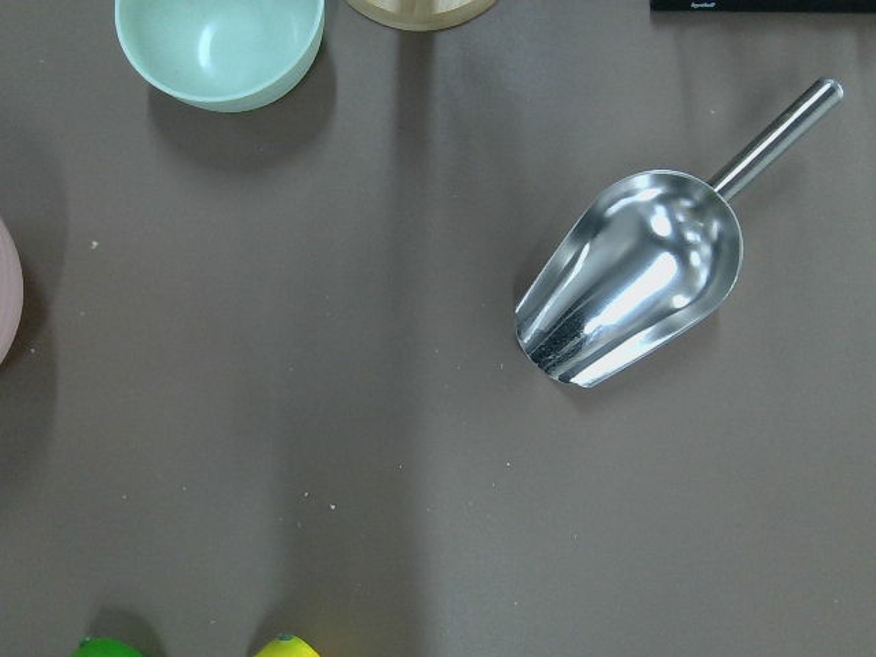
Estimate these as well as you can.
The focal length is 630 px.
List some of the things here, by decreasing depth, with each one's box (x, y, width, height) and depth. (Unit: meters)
- light green bowl: [115, 0, 209, 112], 0.442 m
- metal scoop: [516, 78, 327, 309], 0.400 m
- pink bowl: [0, 219, 23, 142], 0.390 m

